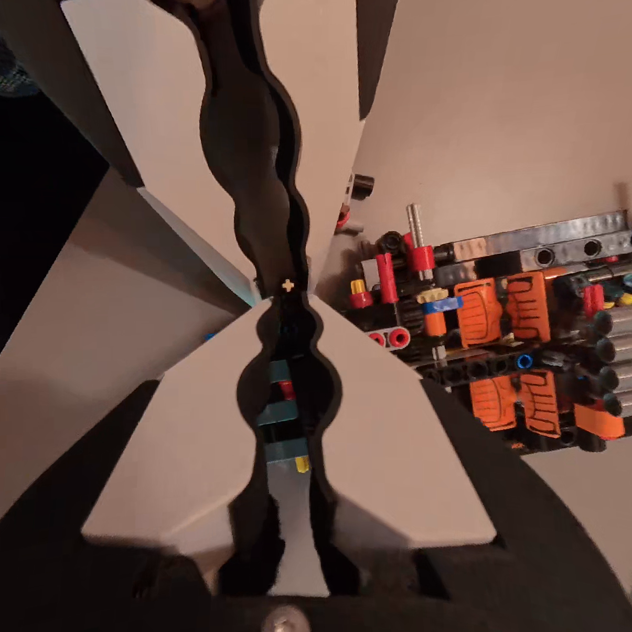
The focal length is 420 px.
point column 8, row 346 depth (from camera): 16cm.
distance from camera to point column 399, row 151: 18cm.
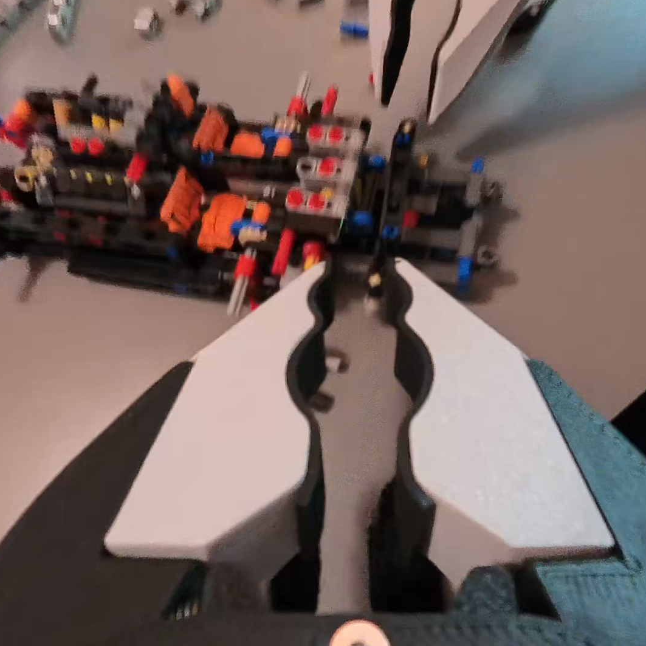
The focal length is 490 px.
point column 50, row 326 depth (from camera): 22cm.
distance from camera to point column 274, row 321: 11cm.
